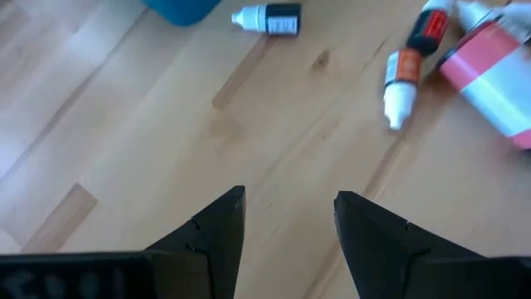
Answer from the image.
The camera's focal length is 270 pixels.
1. Which word wrongly describes where the dark food coloring bottle at x=274, y=19 is relative to the white cap at x=401, y=90, left or right?
right
2. Pulling a blind down over this picture from the top, which disappears first: the dark food coloring bottle at x=274, y=19 or the pink-labelled bottle at x=485, y=66?
the dark food coloring bottle
3. Someone faces the lens and wants the white cap at x=401, y=90. Starting from the pink-labelled bottle at x=485, y=66, which way should they reach, their left or right?
right
4. Suppose the photo fades out column by column, beginning on the left. Is the pink-labelled bottle at x=485, y=66 gone before the middle of the picture?
no
